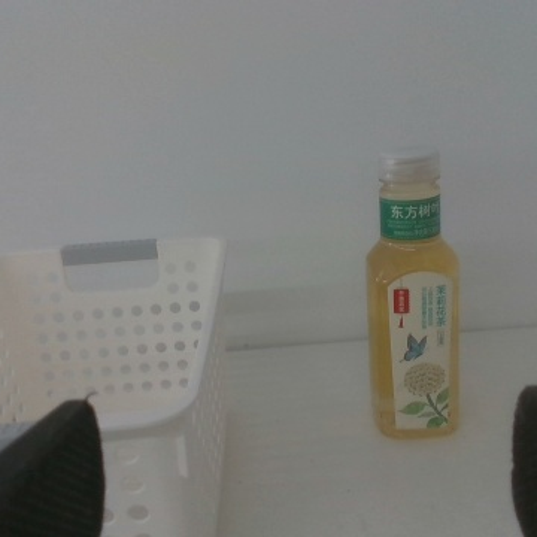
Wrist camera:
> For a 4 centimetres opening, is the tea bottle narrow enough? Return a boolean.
False
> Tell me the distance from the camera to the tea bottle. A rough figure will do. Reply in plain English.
Approximately 44 centimetres.
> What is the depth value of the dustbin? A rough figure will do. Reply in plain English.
The depth is 54 centimetres.
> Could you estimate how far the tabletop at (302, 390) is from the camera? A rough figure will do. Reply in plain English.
Maybe 58 centimetres.
